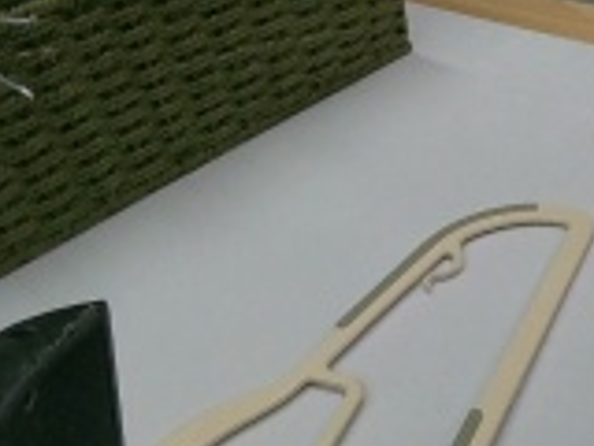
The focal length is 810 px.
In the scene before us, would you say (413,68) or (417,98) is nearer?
(417,98)

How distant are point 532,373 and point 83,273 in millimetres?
238

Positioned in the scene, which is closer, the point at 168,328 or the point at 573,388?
the point at 573,388

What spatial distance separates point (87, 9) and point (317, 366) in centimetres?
21.8

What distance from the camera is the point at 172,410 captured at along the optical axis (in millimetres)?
331

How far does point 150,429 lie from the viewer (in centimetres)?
32.7

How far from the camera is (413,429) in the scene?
294 millimetres

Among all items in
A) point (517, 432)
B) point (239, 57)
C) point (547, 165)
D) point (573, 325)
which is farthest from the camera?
point (239, 57)

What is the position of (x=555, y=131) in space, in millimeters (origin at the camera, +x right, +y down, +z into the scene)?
(144, -51, 440)

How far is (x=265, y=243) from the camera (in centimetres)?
41.2

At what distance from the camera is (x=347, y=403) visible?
0.309 metres

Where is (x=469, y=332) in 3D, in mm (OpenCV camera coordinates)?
(72, 46, 328)

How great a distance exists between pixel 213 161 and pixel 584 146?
21.4 cm

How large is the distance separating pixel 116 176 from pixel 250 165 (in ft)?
0.245

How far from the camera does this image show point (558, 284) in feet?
1.105

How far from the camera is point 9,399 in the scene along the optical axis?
0.247ft

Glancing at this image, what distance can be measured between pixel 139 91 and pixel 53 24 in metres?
0.056

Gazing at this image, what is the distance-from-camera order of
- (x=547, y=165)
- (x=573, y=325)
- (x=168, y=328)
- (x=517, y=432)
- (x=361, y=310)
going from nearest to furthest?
1. (x=517, y=432)
2. (x=573, y=325)
3. (x=361, y=310)
4. (x=168, y=328)
5. (x=547, y=165)

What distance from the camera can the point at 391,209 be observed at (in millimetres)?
413

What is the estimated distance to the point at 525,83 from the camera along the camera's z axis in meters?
0.491

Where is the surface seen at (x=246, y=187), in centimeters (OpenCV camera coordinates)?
(-2.6, -1.9, 46.0)

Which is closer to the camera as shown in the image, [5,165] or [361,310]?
[361,310]

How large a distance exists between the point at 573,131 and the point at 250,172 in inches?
7.20
